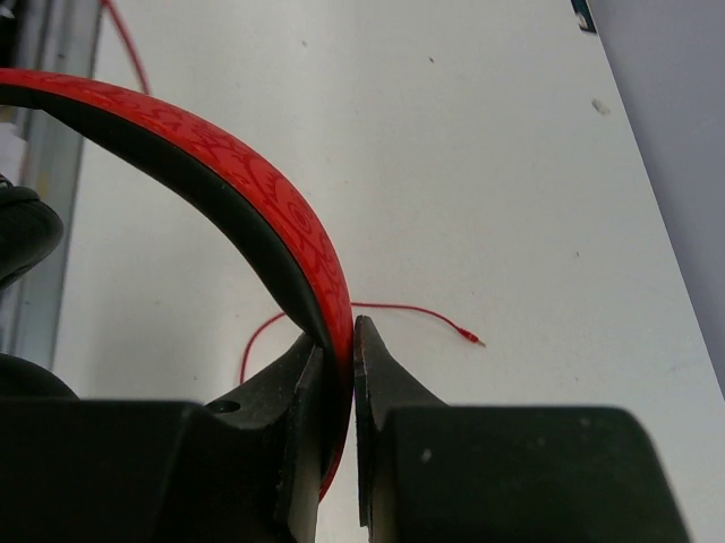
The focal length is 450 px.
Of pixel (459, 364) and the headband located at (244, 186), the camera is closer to the headband located at (244, 186).
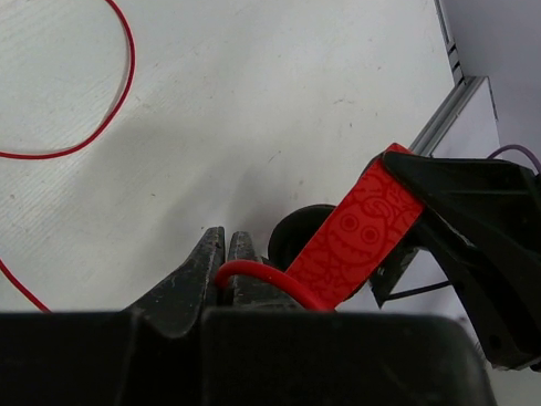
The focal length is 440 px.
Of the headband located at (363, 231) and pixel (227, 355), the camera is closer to pixel (227, 355).
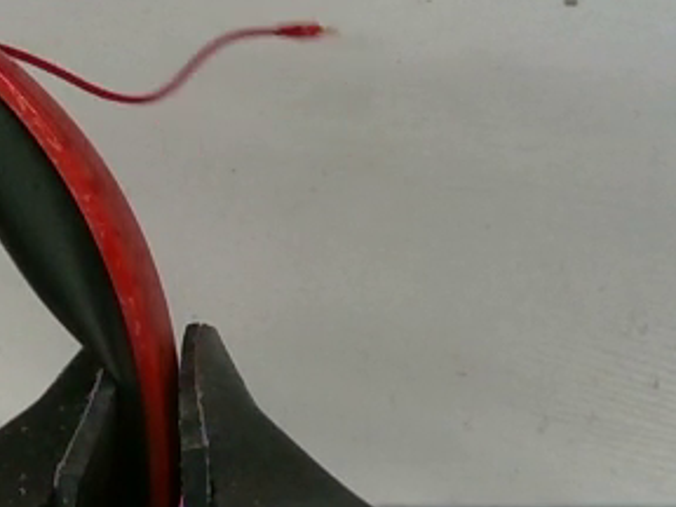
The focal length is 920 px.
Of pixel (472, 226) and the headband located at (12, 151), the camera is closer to the headband located at (12, 151).
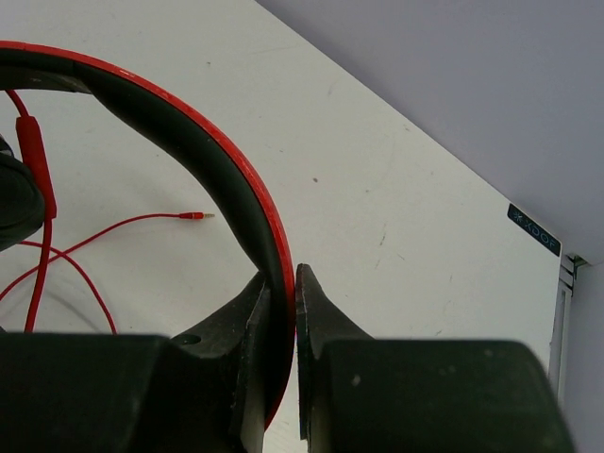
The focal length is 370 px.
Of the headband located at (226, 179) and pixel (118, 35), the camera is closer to the headband located at (226, 179).
